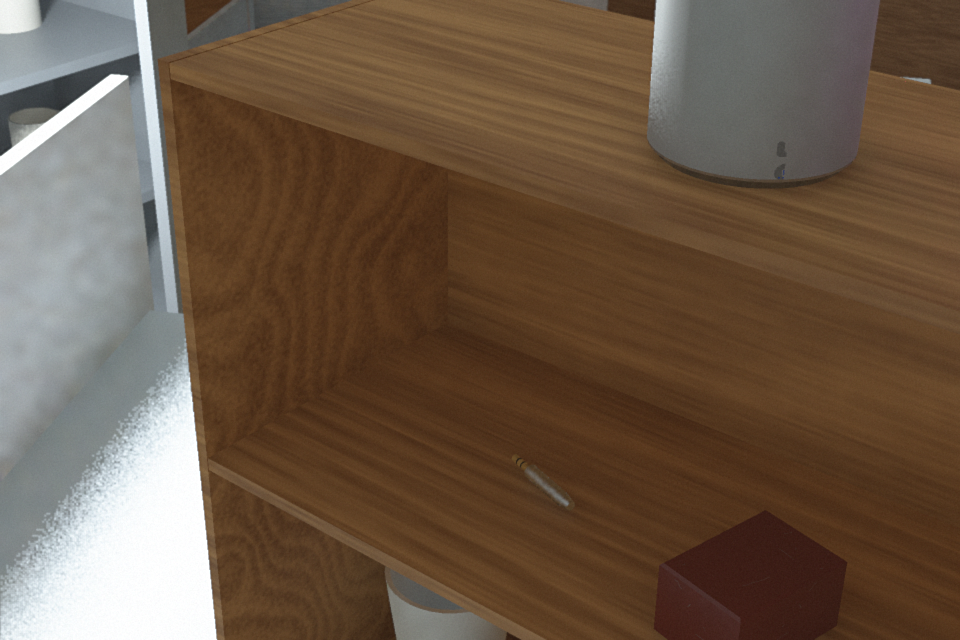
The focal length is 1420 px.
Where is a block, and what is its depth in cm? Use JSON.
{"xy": [751, 586], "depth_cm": 54.7}
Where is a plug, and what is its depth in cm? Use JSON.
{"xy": [545, 484], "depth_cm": 65.5}
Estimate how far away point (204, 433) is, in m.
0.675
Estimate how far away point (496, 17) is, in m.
0.652
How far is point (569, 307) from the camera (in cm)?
74.2
